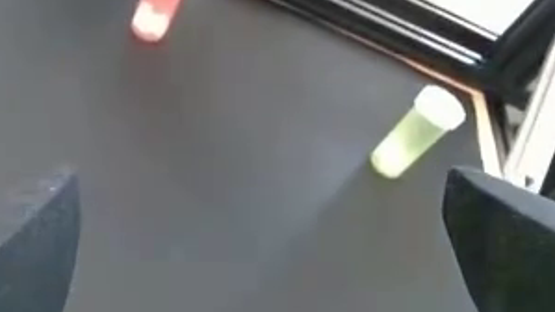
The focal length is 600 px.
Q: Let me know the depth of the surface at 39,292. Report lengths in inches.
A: 3.5
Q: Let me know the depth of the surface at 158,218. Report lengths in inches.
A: 11.9
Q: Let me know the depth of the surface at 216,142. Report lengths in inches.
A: 13.8
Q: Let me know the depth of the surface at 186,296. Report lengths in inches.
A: 11.2
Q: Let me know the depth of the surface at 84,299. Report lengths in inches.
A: 10.2
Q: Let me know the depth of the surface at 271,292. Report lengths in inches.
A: 12.1
